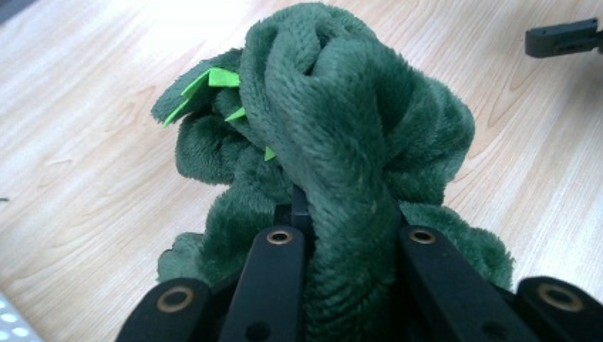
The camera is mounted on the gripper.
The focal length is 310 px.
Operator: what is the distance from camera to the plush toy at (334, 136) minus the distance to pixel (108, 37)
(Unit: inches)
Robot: -9.4
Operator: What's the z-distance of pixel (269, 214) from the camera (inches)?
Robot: 3.9
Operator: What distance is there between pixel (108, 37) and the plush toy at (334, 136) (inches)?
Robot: 13.4
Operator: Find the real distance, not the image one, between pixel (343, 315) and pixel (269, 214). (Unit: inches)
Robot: 1.6
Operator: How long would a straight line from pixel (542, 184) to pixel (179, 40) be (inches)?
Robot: 14.1
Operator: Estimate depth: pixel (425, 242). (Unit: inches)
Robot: 2.9
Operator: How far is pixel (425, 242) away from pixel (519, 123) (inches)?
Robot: 10.6
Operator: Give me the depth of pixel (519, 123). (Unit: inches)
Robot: 10.8
